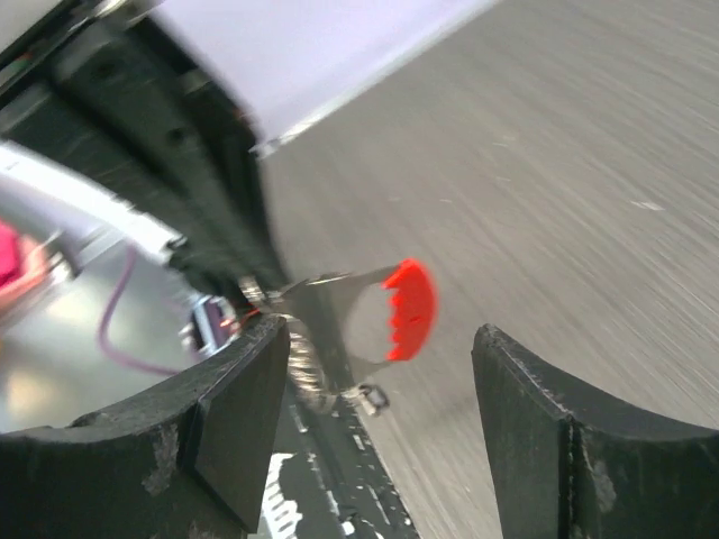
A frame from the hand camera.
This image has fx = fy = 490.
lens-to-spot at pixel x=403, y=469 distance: 45.6 centimetres
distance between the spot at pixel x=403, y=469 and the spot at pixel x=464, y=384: 10.0 centimetres
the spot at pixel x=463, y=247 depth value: 55.0 centimetres
